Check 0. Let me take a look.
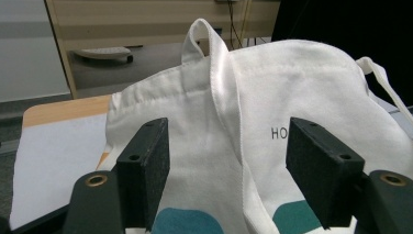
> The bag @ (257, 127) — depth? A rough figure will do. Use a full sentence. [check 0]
Seen from the camera, the bag @ (257, 127) lies at a depth of 19 cm.
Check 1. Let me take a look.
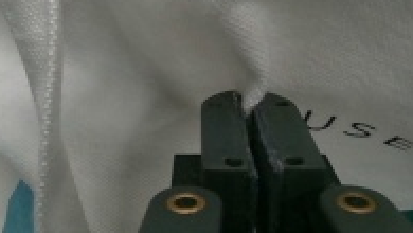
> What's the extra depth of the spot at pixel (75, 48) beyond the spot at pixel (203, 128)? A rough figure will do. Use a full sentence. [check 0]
Along the optical axis, the spot at pixel (75, 48) lies beyond the spot at pixel (203, 128) by 111 cm.
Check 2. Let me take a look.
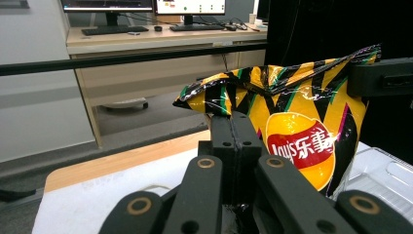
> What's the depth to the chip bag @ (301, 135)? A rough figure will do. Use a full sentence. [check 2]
Along the camera's viewing axis, the chip bag @ (301, 135) is 14 cm out.
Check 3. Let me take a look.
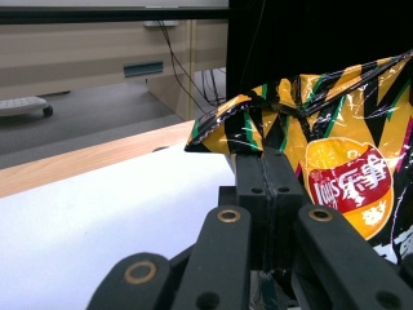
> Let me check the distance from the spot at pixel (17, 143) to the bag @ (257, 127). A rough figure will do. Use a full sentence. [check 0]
The Euclidean distance from the spot at pixel (17, 143) to the bag @ (257, 127) measures 137 cm.
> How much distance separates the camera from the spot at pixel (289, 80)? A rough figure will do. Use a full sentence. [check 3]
The spot at pixel (289, 80) has a depth from the camera of 16 cm.
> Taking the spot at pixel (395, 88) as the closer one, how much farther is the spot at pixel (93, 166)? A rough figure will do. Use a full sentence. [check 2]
From the viewpoint, the spot at pixel (93, 166) is farther than the spot at pixel (395, 88) by approximately 39 cm.
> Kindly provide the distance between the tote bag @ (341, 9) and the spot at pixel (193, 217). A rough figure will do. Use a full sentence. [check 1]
distance from the tote bag @ (341, 9) to the spot at pixel (193, 217) is roughly 5 cm
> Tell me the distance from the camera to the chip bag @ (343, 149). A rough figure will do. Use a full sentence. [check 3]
From where the picture was taken, the chip bag @ (343, 149) is about 14 cm away.
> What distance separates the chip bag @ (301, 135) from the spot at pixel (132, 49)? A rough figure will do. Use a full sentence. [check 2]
Taking depth into account, the chip bag @ (301, 135) and the spot at pixel (132, 49) are 135 cm apart.
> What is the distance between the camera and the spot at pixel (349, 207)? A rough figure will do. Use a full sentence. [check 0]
The camera is separated from the spot at pixel (349, 207) by 7 cm.
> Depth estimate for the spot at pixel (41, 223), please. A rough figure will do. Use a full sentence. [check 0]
Seen from the camera, the spot at pixel (41, 223) lies at a depth of 6 cm.
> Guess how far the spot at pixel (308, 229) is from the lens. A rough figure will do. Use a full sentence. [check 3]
The estimated depth of the spot at pixel (308, 229) from the camera is 6 cm.
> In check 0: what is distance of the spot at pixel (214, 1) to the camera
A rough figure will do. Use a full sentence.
Looking through the camera, the spot at pixel (214, 1) is about 151 cm away.
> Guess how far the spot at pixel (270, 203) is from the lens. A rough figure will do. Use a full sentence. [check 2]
Relative to the camera, the spot at pixel (270, 203) sits at a depth of 6 cm.
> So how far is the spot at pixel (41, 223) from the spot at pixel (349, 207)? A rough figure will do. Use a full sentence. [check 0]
The 3D distance between the spot at pixel (41, 223) and the spot at pixel (349, 207) comes to 9 cm.
